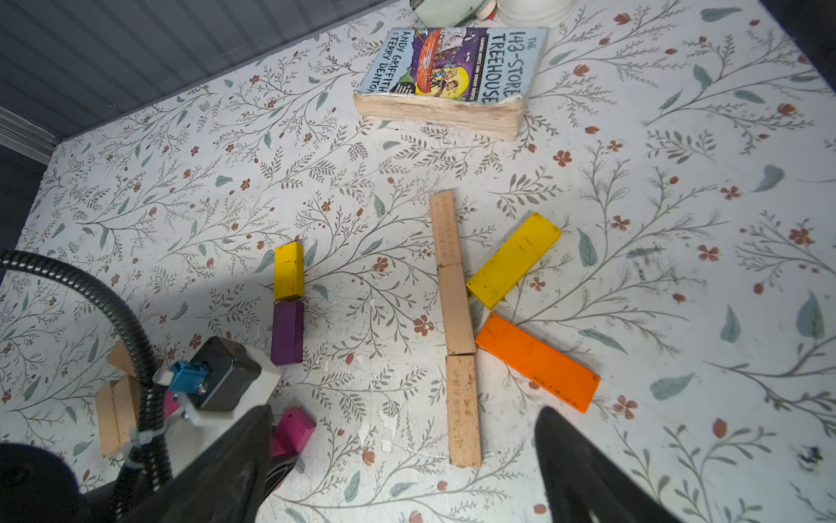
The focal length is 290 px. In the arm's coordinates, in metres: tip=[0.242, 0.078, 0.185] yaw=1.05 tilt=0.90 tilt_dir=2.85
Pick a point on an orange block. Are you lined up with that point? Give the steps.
Orange block: at (538, 361)
Going straight down, the gripper lands at: (462, 404)
Gap right in the picture ≈ 0.062 m
Gap up in the picture ≈ 0.030 m
Picture right, in the arm's axes = (cos(yaw), sin(yaw)) = (cos(1.05), sin(1.05)) = (0.498, 0.867)
Picture up, in the arm's axes = (-sin(yaw), cos(yaw)) = (-0.867, 0.498)
Move = gap right × picture right + gap up × picture up = 0.062 × (0.498, 0.867) + 0.030 × (-0.867, 0.498) = (0.005, 0.069) m
New position = tip + move = (0.242, 0.078) + (0.005, 0.069) = (0.247, 0.147) m
Length of the move = √(0.005² + 0.069²) = 0.069 m
Lined up (within 0.02 m)? 0.069 ≥ 0.02, so no
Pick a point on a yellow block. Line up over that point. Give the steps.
Yellow block: at (514, 260)
Going straight down, the gripper lands at: (462, 404)
Gap right in the picture ≈ 0.055 m
Gap up in the picture ≈ 0.110 m
Picture right, in the arm's axes = (cos(yaw), sin(yaw)) = (cos(1.05), sin(1.05)) = (0.498, 0.867)
Picture up, in the arm's axes = (-sin(yaw), cos(yaw)) = (-0.867, 0.498)
Move = gap right × picture right + gap up × picture up = 0.055 × (0.498, 0.867) + 0.110 × (-0.867, 0.498) = (-0.068, 0.102) m
New position = tip + move = (0.242, 0.078) + (-0.068, 0.102) = (0.174, 0.180) m
Length of the move = √((-0.068)² + 0.102²) = 0.123 m
Already lined up (within 0.02 m)? 0.123 ≥ 0.02, so no
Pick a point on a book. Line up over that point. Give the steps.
Book: at (452, 67)
Going straight down, the gripper lands at: (462, 404)
Gap right in the picture ≈ 0.015 m, after correcting for the viewing angle (in raw pixels, the point is left of the landing spot)
Gap up in the picture ≈ 0.326 m
Picture right, in the arm's axes = (cos(yaw), sin(yaw)) = (cos(1.05), sin(1.05)) = (0.498, 0.867)
Picture up, in the arm's axes = (-sin(yaw), cos(yaw)) = (-0.867, 0.498)
Move = gap right × picture right + gap up × picture up = 0.015 × (0.498, 0.867) + 0.326 × (-0.867, 0.498) = (-0.275, 0.175) m
New position = tip + move = (0.242, 0.078) + (-0.275, 0.175) = (-0.033, 0.253) m
Length of the move = √((-0.275)² + 0.175²) = 0.326 m
Already lined up (within 0.02 m)? 0.326 ≥ 0.02, so no
